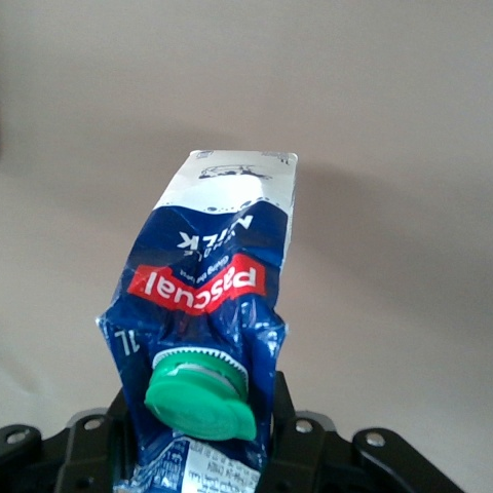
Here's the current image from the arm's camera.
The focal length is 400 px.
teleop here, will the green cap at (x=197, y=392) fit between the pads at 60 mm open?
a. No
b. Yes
b.
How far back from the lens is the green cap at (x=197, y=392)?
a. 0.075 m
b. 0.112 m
b.
